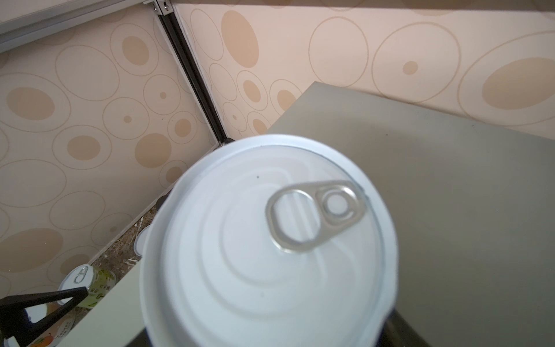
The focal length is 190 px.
[INFO] the point at (441, 80) distance from viewpoint: 26.3 cm
[INFO] distance between the point at (339, 107) and the point at (441, 80): 18.6 cm
[INFO] depth reading for the point at (339, 107): 19.0 cm
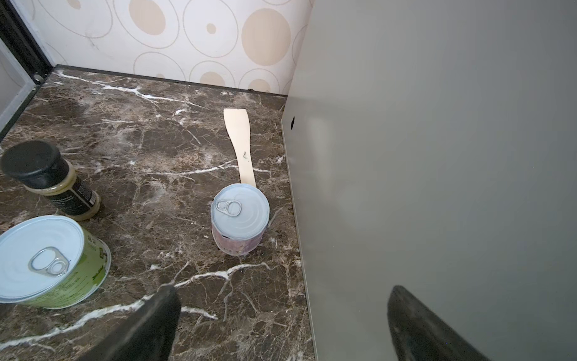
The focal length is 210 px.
[INFO] the point at (57, 183) distance from viewpoint: 21.1 cm
[INFO] distance between the point at (218, 26) and the point at (62, 84): 30.1 cm
[INFO] depth reading for the point at (113, 339): 6.4 cm
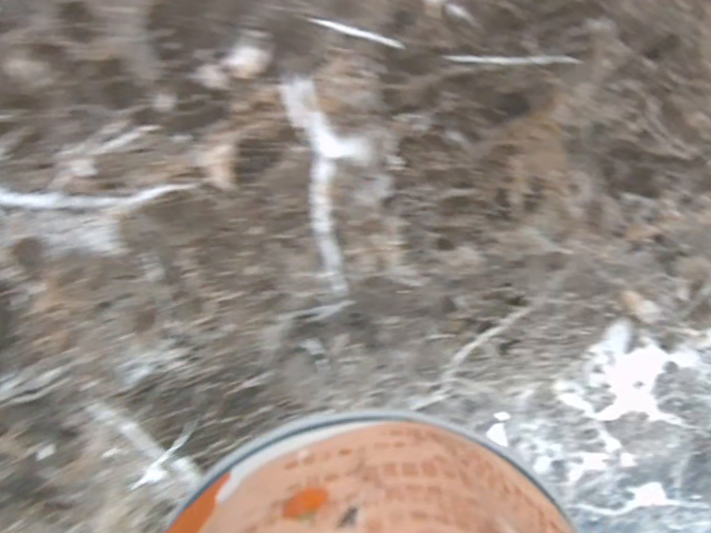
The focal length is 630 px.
[INFO] the point at (482, 117) distance from viewpoint: 20.2 cm
[INFO] distance between the point at (525, 56) and the point at (22, 20): 18.7 cm
[INFO] depth reading for the point at (525, 56): 19.8 cm
